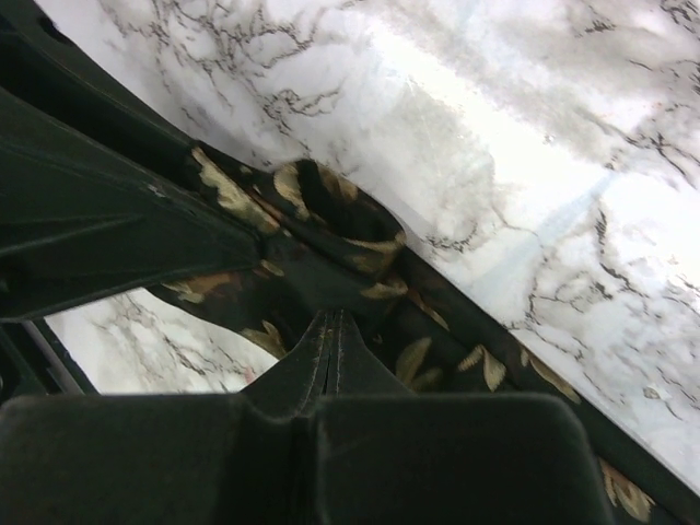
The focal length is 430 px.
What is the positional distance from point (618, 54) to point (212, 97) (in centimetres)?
16.0

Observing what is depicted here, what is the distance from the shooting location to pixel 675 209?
0.437 feet

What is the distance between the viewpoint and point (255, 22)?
182mm

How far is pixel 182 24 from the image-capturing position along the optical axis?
197 millimetres

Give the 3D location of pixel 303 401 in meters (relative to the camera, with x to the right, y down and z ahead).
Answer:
(-0.009, 0.024, 0.075)

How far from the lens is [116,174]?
11.1cm

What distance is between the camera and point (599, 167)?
14.0 cm

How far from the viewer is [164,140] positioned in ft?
0.44

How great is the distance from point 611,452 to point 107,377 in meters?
0.25

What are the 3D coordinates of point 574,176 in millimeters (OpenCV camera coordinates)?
(74, -30, 143)

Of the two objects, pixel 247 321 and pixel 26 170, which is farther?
pixel 247 321

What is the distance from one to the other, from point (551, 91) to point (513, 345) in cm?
8.8

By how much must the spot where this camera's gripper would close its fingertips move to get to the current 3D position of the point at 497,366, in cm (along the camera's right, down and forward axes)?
(5.8, 1.7, 0.5)

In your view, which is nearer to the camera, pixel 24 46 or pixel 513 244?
pixel 24 46

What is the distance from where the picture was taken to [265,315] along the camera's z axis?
0.15 metres

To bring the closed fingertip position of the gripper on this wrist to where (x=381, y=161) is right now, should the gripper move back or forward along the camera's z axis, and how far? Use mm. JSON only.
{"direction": "forward", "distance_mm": 19}

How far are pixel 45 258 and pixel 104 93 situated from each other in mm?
51

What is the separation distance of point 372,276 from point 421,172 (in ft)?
0.16

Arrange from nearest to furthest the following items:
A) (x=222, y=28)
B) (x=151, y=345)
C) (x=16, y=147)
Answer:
(x=16, y=147)
(x=222, y=28)
(x=151, y=345)

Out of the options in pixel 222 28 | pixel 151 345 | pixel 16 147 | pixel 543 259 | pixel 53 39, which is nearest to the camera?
pixel 16 147

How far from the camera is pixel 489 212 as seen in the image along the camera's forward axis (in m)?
0.15

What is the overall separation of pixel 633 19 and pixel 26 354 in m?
0.36

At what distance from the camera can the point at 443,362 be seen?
0.518ft

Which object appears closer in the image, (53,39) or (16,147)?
(16,147)

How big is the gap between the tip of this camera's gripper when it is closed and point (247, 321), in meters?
0.03

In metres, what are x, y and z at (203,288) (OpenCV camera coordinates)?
(-0.051, 0.008, 0.146)

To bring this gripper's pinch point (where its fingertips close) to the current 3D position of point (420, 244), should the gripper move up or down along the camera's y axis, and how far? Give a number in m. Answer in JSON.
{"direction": "up", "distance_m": 0.027}
